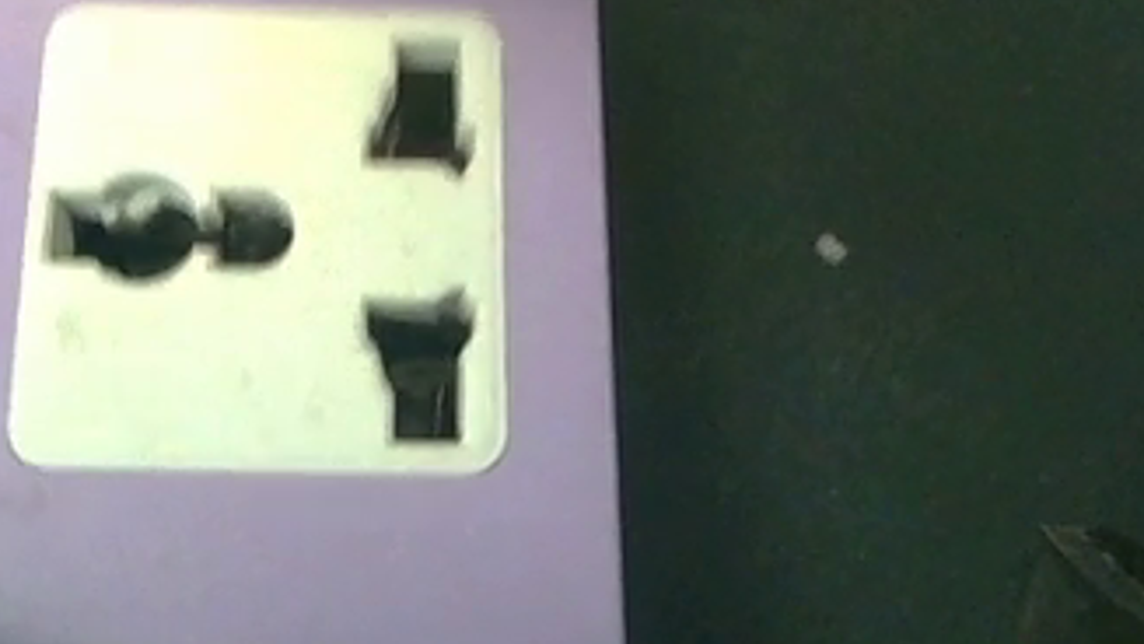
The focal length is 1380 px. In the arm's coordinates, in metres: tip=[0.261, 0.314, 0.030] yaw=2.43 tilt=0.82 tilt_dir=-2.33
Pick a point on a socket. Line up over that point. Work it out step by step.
Socket: pixel (264, 190)
Going straight down, the gripper lands at: (442, 610)
Gap right in the picture ≈ -0.013 m
Gap up in the picture ≈ 0.029 m
Picture right, in the arm's axes = (cos(yaw), sin(yaw)) = (cos(2.43), sin(2.43)) = (-0.757, 0.653)
Picture up, in the arm's axes = (-sin(yaw), cos(yaw)) = (-0.653, -0.757)
Move = gap right * picture right + gap up * picture up = -0.013 * (-0.757, 0.653) + 0.029 * (-0.653, -0.757) = (-0.009, -0.030) m
Goal = tip + move = (0.261, 0.314) + (-0.009, -0.030) = (0.252, 0.284) m
Distance to move = sqrt((-0.009)^2 + (-0.030)^2) = 0.031 m
Already lined up (within 0.02 m)? 0.031 >= 0.02, so no
